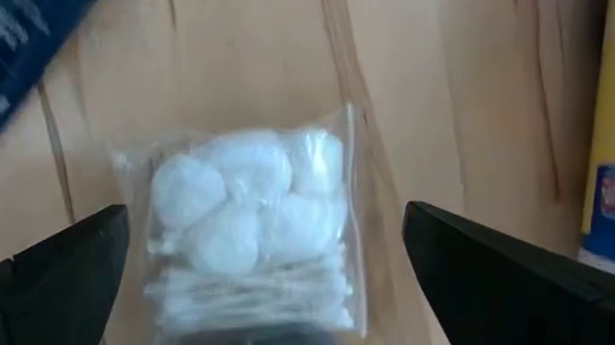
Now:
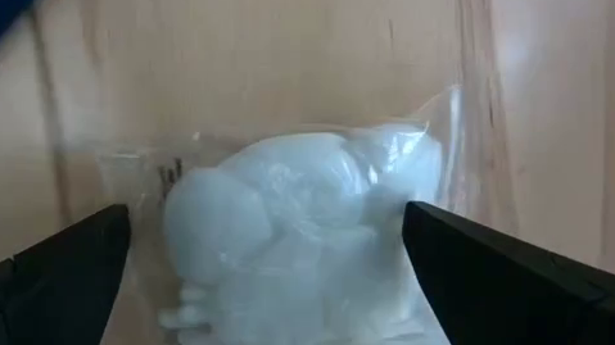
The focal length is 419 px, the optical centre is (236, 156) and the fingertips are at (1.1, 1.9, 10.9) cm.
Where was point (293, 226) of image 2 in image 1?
[241, 192]
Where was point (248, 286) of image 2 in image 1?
[210, 229]
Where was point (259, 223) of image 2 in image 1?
[218, 190]
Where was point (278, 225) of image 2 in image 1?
[231, 192]
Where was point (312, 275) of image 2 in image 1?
[254, 222]
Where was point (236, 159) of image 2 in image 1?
[203, 149]
